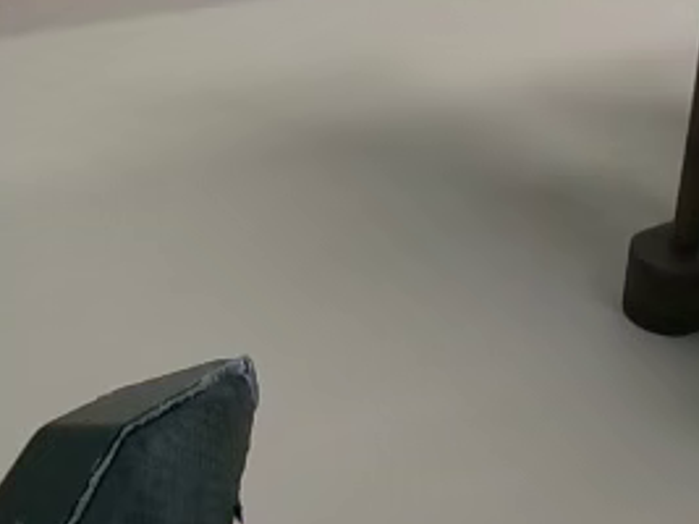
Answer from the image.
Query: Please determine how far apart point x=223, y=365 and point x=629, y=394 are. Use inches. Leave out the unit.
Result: 5.7
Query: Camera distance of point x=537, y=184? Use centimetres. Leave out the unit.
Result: 30.5
